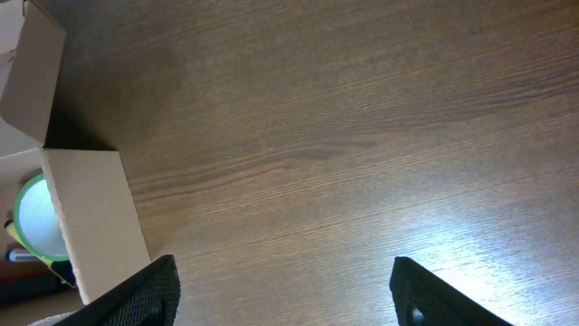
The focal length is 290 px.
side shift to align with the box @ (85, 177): 194 mm to the left
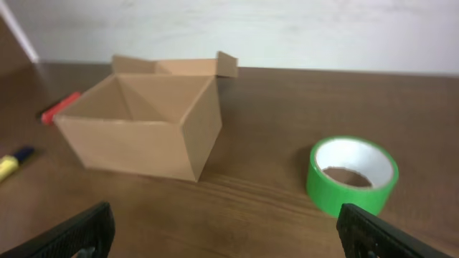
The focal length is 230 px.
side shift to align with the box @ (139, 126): 108 mm to the left
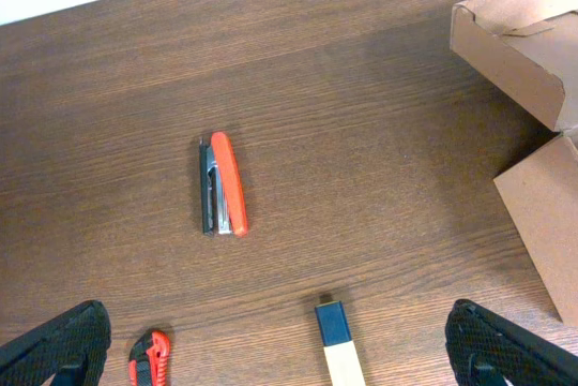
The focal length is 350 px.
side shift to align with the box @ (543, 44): 207 mm to the right
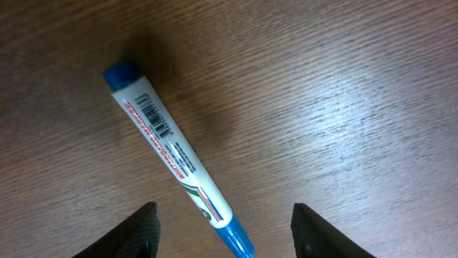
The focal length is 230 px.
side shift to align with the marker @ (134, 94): 38 mm to the left
